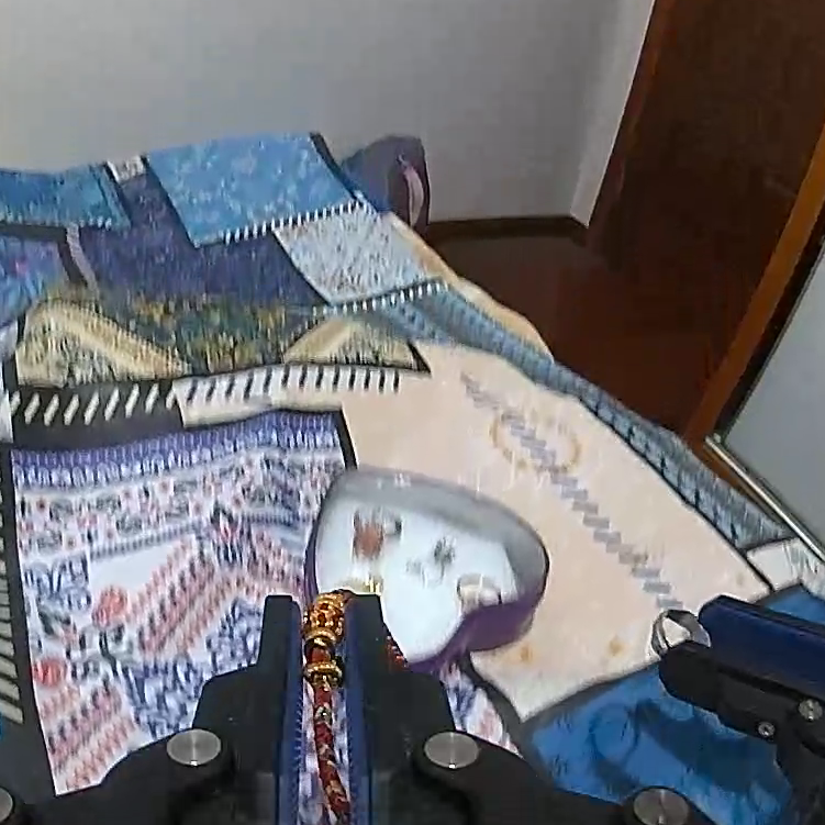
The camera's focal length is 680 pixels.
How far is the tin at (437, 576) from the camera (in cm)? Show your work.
Real span: about 9.7 cm
Endpoints: (316, 519), (530, 620)
Span in the image = sqrt((530 - 316)^2 + (620 - 519)^2) = 237 px
Depth = focal length * real span / span in the image = 680 * 9.7 / 237 = 27.8 cm
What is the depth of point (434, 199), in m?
1.86
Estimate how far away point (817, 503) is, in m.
1.05
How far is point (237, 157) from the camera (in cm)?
74.0
